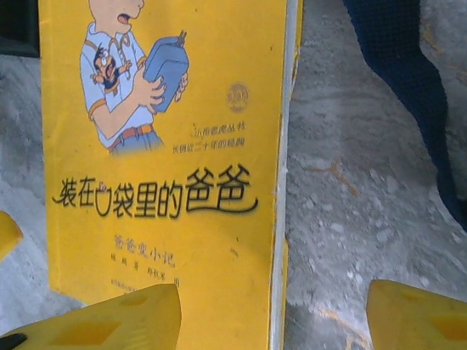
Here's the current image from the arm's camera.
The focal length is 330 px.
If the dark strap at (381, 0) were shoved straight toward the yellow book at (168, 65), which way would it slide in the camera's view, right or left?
left
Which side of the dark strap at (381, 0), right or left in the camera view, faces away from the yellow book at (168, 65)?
right
